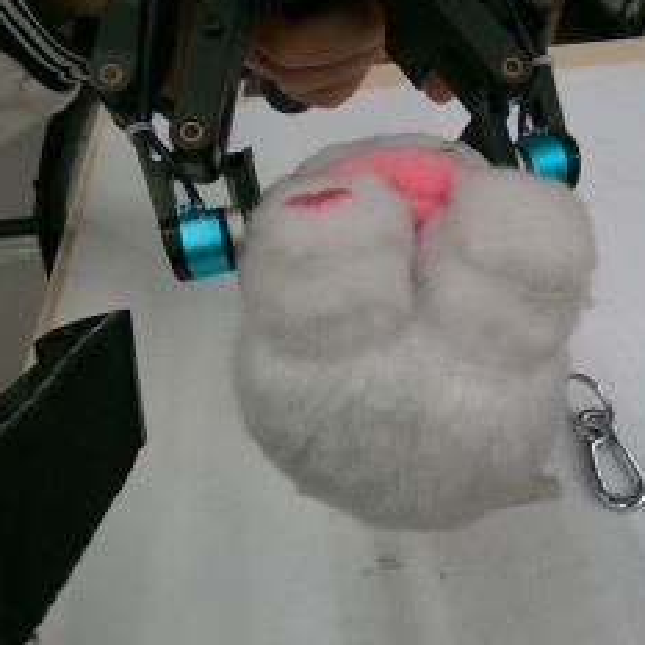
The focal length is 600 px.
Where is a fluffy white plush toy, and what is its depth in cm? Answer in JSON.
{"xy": [419, 258], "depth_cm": 6.6}
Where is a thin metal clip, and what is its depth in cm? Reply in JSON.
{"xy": [596, 424], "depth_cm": 27.8}
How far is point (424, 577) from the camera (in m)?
0.238
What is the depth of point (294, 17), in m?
0.173
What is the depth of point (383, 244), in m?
0.062
